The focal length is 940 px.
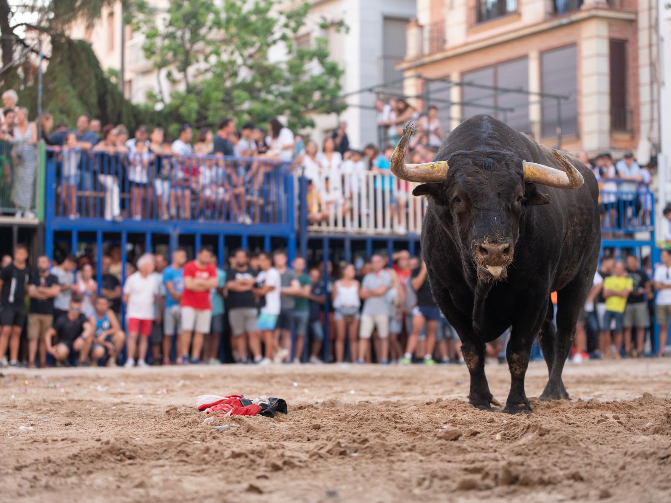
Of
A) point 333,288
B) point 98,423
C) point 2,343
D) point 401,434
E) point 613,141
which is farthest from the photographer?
point 613,141

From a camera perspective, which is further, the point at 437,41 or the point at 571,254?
the point at 437,41

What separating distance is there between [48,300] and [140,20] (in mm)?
16939

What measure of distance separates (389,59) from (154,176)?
1996cm

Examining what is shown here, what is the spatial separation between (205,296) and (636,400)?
28.6ft

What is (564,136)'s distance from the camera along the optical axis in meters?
28.3

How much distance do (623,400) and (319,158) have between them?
35.7ft

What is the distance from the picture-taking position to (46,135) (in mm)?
15422

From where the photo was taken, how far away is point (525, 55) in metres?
29.3

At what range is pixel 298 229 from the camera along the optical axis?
17536mm

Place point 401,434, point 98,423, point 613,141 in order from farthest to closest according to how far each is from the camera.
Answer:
point 613,141 → point 98,423 → point 401,434

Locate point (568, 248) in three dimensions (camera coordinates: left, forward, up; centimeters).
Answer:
(-199, 803, 3)

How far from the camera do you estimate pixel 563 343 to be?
8783 mm

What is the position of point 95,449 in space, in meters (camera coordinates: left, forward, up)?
(1.30, 5.12, -1.07)

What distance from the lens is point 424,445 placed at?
5.17 metres

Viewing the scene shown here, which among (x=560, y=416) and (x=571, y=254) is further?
(x=571, y=254)

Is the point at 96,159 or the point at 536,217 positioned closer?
the point at 536,217

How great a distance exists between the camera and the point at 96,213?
15.3 metres

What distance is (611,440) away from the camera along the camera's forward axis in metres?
5.40

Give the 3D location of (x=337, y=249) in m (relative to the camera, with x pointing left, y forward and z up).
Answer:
(-0.05, 19.53, 0.05)

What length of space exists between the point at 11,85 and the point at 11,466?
48.9 feet

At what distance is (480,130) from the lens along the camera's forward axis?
7.37 m

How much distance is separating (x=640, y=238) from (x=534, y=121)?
8244mm
